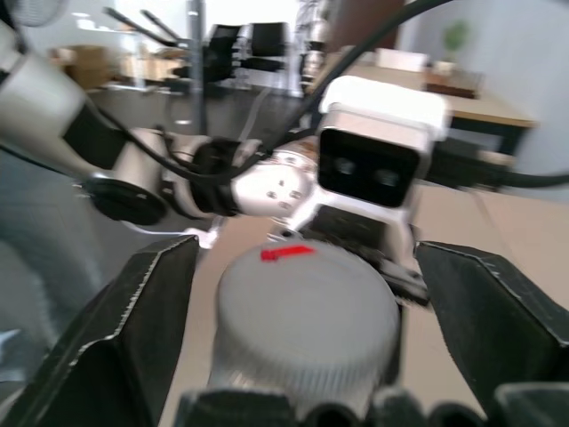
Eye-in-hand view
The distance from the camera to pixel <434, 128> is 12.5 cm.
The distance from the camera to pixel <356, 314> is 8.4 cm.
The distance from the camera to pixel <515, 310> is 6.4 cm.
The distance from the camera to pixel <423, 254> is 10.2 cm.
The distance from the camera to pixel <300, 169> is 25.8 cm.
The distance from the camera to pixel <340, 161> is 14.2 cm.
